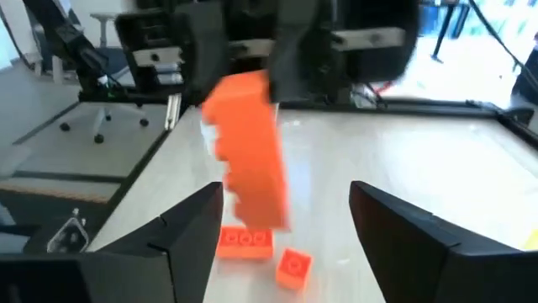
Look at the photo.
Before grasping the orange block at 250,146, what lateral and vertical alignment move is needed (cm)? left 1.7 centimetres and up 2.1 centimetres
